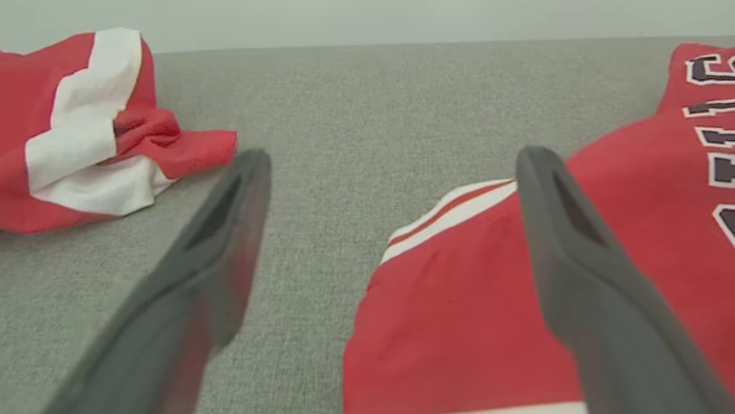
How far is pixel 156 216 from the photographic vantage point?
0.974ft

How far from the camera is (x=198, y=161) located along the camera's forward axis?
308 mm

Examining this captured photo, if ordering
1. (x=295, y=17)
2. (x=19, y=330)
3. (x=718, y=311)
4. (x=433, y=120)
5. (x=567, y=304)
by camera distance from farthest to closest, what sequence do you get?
1. (x=295, y=17)
2. (x=433, y=120)
3. (x=19, y=330)
4. (x=718, y=311)
5. (x=567, y=304)

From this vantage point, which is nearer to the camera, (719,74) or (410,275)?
(410,275)

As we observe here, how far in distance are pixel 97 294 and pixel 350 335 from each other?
11.3 centimetres

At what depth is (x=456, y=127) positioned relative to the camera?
341 millimetres

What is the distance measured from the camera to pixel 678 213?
0.731 ft

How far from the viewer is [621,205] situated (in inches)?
8.91

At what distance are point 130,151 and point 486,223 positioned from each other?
18.2 centimetres

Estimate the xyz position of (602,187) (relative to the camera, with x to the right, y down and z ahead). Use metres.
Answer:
(0.091, -0.007, 0.228)

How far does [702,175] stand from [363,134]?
0.583 feet

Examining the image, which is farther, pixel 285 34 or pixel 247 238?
pixel 285 34

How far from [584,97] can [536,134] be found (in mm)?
57

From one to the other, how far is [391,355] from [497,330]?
0.04m

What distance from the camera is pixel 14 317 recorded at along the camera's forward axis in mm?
259

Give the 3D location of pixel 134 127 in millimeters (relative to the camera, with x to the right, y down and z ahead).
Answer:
(-122, -42, 314)

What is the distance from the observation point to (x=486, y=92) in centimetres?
37.3

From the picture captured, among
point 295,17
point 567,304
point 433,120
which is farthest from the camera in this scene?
point 295,17

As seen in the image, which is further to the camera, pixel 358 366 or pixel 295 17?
pixel 295 17

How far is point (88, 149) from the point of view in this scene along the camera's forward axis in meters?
0.28

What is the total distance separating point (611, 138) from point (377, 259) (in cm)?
11.1

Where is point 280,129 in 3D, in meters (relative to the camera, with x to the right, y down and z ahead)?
(-0.051, -0.046, 0.355)

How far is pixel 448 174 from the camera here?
30.3 cm
